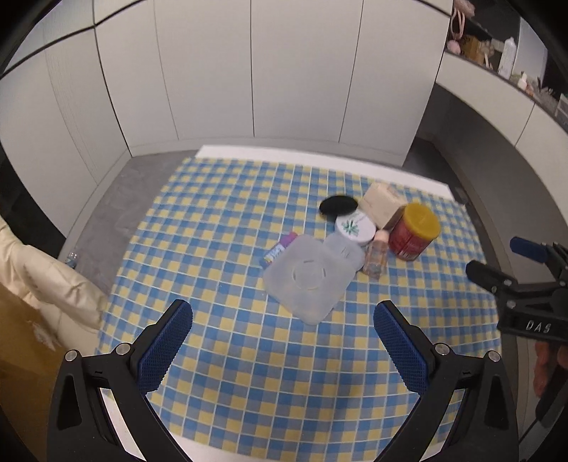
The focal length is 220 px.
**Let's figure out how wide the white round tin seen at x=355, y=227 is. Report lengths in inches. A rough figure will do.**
That'd be about 2 in.

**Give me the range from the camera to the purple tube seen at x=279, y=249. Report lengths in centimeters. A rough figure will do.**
25 cm or so.

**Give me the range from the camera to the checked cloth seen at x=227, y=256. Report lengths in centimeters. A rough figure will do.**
The checked cloth seen at x=227, y=256 sits about 26 cm away.

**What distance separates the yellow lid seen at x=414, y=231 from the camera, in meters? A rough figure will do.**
Roughly 0.22 m from the viewpoint.

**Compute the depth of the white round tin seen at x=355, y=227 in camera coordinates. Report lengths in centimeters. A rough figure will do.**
27 cm.

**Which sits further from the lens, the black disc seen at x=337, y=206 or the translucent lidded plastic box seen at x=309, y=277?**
That's the black disc.

